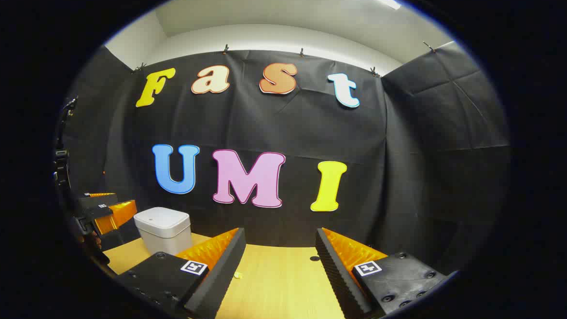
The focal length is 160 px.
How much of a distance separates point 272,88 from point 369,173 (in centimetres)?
75.2

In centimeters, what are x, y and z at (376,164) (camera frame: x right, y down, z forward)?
(54.0, 3.2, 78.5)

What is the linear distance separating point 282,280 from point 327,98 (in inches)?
40.76

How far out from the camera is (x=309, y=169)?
74.7 centimetres

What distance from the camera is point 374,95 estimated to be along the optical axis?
2.657 feet

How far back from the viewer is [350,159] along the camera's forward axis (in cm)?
76.7

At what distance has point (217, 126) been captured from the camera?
71.0cm

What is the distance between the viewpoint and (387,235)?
2.179 ft

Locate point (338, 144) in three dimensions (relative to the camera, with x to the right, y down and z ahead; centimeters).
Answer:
(28.2, -9.2, 76.2)

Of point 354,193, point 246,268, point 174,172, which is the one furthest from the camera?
point 354,193

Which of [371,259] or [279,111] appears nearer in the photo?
[371,259]

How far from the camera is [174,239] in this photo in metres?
0.37

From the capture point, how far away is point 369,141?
78.2 centimetres

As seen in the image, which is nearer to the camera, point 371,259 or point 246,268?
point 371,259

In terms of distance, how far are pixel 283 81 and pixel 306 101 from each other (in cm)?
18.5

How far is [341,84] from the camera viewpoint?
2.560 feet

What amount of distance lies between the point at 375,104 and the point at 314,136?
51.3 cm
